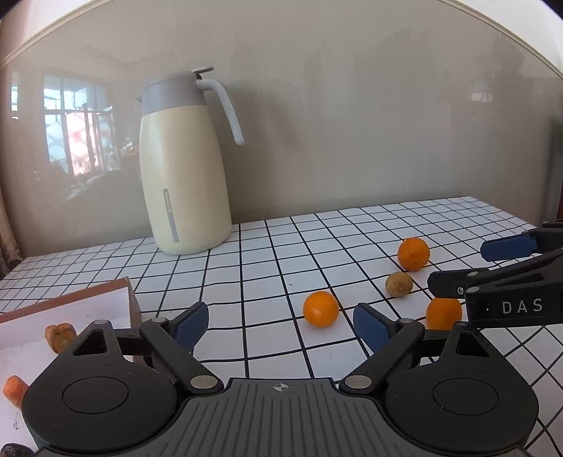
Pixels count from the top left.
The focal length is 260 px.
Question: Can you tell whether the orange near (321, 310) is broader than 0.02 metres? Write 1 for yes and 0 for no.
Answer: 1

Question: How far do you reckon the box near (100, 297) is from the cream thermos jug near (182, 173)? Round it.
Answer: Roughly 0.20 metres in a straight line.

Question: Who's farther from the camera here, the cream thermos jug near (182, 173) or the orange near (321, 310)?
Answer: The cream thermos jug is further.

